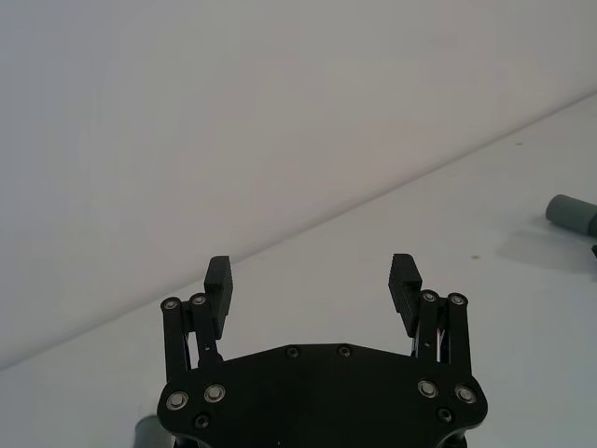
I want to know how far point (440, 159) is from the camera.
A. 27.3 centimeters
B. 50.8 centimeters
B.
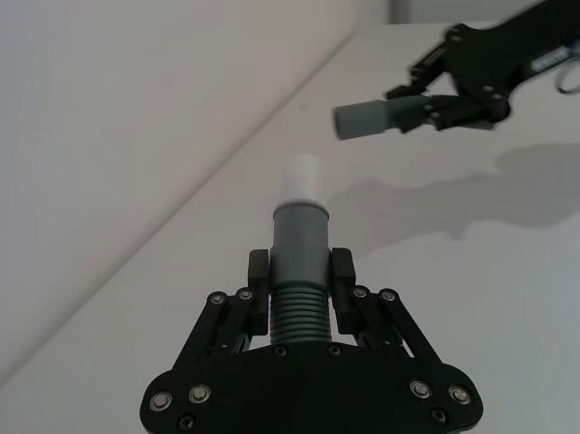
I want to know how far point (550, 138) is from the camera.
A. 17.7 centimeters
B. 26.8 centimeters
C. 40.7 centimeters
C.
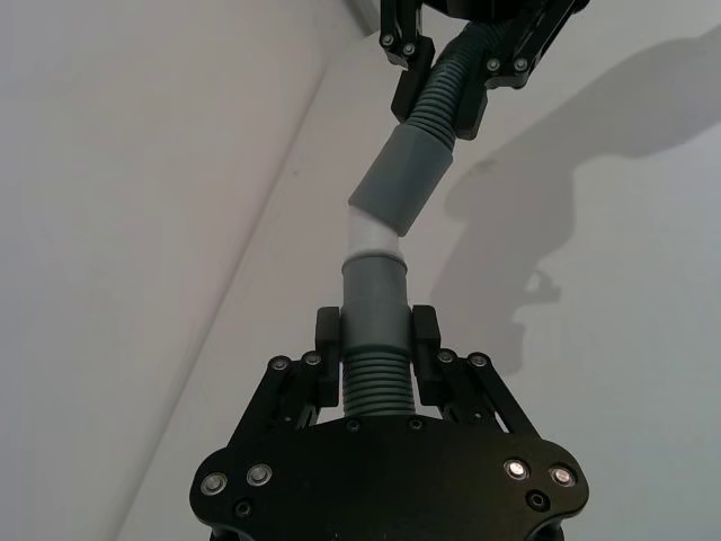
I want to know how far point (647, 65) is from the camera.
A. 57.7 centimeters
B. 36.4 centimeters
B.
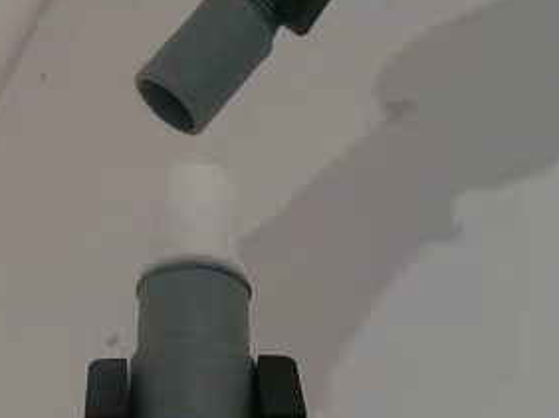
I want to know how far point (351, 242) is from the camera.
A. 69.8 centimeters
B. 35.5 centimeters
B.
